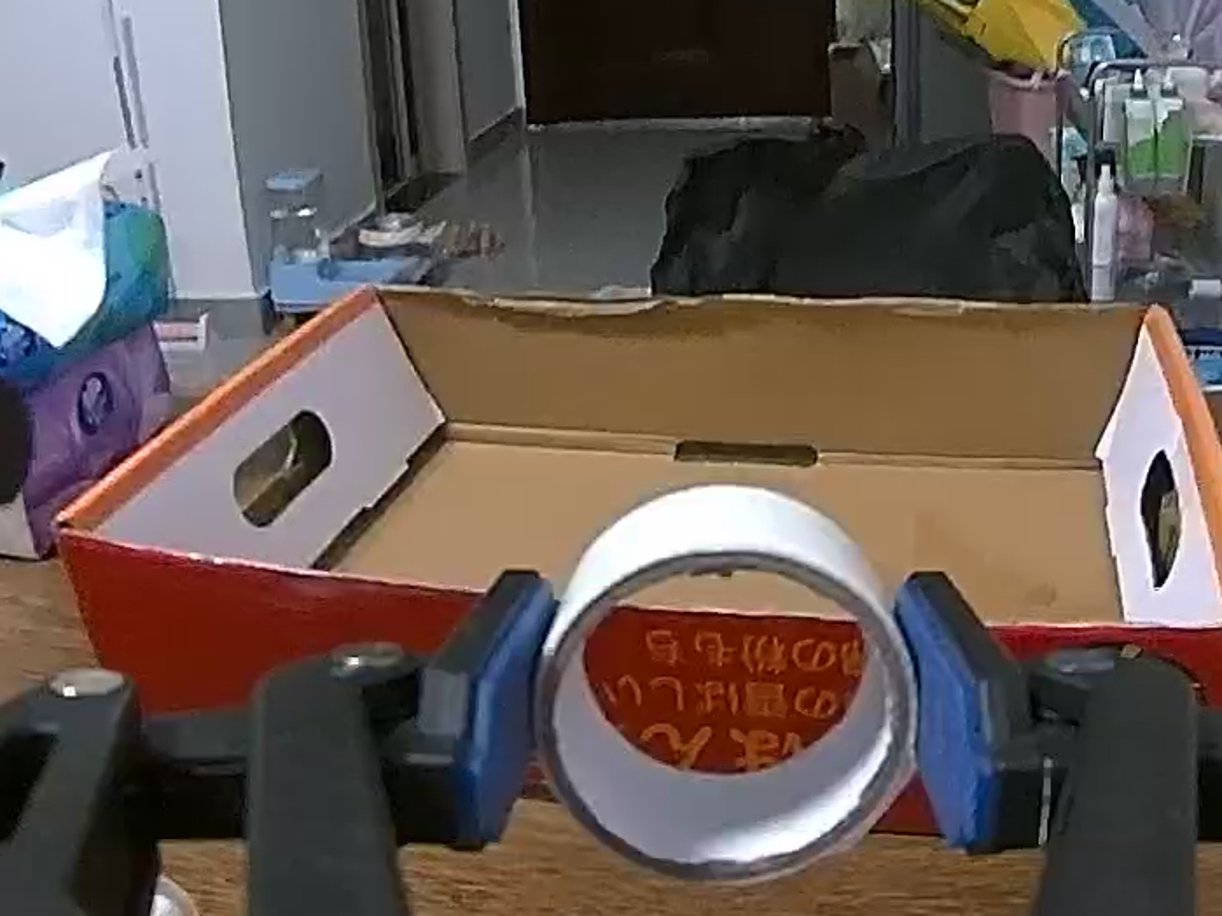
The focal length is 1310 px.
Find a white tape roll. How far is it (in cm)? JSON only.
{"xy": [794, 811], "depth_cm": 13.4}
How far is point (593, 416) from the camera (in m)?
0.547
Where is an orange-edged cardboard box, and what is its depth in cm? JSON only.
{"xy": [416, 441], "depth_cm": 54.1}
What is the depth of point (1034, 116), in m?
2.574
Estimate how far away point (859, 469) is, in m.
0.524
